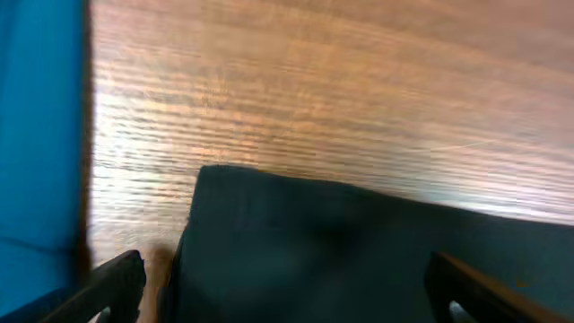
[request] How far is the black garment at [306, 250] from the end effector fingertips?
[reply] 1.0 in.
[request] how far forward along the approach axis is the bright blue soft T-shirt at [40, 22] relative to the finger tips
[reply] 1.4 in.
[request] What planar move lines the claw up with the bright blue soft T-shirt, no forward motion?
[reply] Left: 3.2 in, up: 2.8 in.
